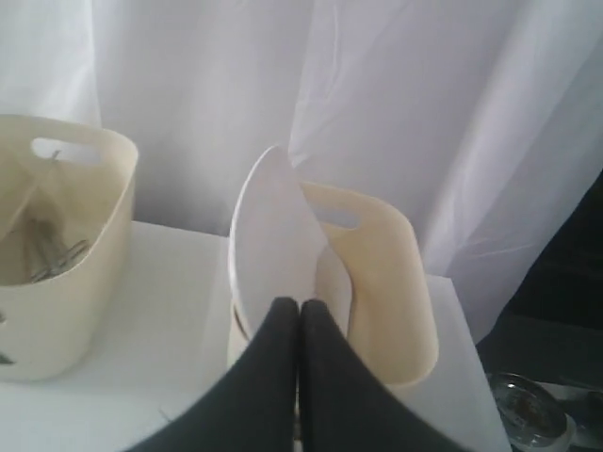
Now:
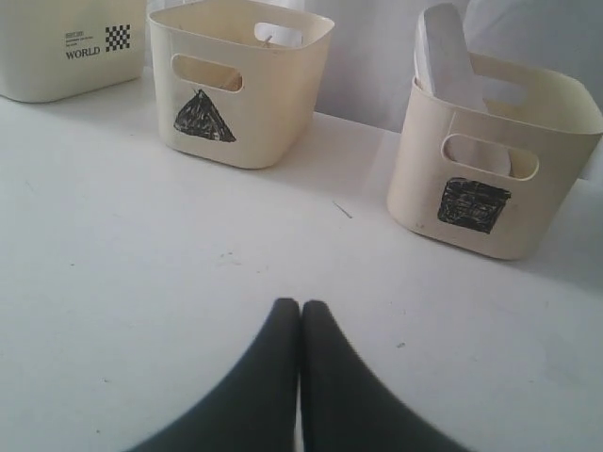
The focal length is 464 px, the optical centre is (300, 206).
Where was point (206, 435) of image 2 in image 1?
on the gripper
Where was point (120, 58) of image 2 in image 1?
out of view
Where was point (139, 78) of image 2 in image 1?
out of view
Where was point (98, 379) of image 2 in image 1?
out of view
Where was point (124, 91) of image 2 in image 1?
out of view
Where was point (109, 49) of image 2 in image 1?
out of view
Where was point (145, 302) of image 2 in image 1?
out of view
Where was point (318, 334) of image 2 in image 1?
on the gripper
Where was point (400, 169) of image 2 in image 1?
hidden
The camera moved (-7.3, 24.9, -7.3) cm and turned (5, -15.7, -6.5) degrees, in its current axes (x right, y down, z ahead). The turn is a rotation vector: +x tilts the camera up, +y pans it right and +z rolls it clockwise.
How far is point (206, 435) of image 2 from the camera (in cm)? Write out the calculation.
In image 1: it moves with the camera, so can't triangulate
Depth ~ 6.1 cm
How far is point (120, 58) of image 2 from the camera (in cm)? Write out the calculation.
In image 1: out of view, so can't triangulate
Depth ~ 71.2 cm
